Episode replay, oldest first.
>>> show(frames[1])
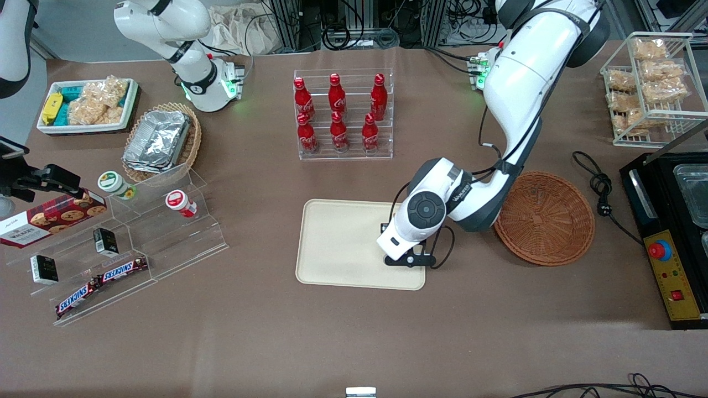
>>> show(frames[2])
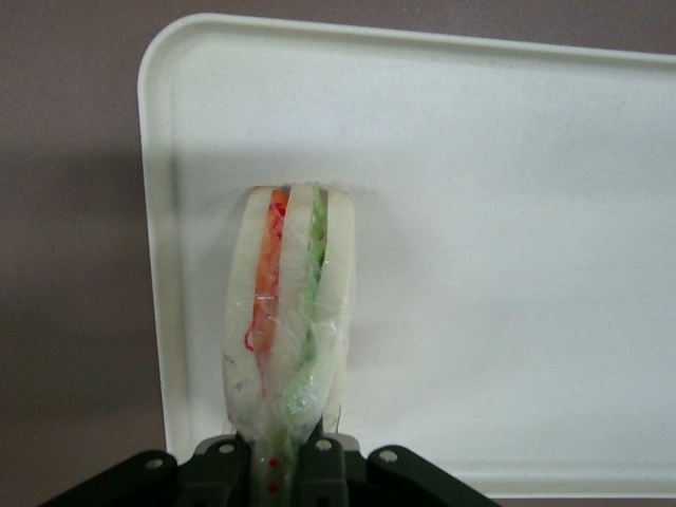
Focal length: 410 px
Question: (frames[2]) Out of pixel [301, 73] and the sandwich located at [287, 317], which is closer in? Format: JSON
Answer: {"result": "sandwich located at [287, 317]"}

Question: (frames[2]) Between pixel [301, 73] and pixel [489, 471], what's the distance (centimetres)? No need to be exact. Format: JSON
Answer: {"result_cm": 27}

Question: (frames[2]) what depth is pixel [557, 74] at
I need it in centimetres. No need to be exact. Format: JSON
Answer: {"result_cm": 20}

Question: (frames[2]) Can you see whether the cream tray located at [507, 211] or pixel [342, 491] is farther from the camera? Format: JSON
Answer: {"result": "cream tray located at [507, 211]"}

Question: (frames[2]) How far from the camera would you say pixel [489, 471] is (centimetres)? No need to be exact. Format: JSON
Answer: {"result_cm": 28}

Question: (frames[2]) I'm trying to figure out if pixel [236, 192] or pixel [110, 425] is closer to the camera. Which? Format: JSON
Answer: {"result": "pixel [236, 192]"}

